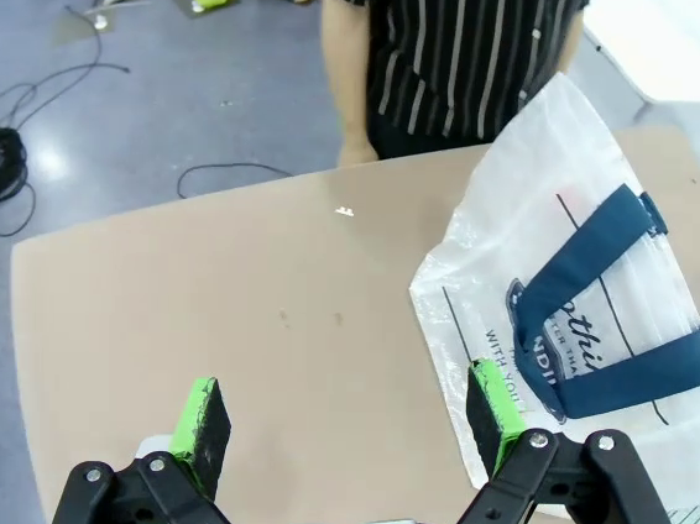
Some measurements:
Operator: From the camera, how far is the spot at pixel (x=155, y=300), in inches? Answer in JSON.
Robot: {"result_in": 18.1}
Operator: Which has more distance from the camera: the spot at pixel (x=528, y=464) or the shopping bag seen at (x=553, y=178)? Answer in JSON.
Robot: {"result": "shopping bag seen at (x=553, y=178)"}
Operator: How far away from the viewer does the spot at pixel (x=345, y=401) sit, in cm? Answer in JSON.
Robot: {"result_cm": 44.5}
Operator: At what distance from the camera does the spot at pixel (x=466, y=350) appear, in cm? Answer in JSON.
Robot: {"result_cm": 48.6}
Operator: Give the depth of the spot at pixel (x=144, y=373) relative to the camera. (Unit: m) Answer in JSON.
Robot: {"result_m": 0.425}
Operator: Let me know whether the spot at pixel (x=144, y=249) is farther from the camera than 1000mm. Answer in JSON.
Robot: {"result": false}
